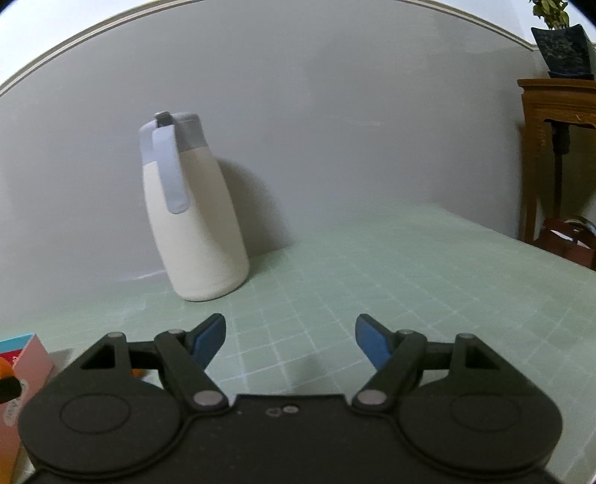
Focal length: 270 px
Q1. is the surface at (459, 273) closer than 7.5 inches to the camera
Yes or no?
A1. no

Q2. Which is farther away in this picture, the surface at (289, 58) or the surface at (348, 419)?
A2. the surface at (289, 58)

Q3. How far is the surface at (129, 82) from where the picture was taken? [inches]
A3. 14.3 inches

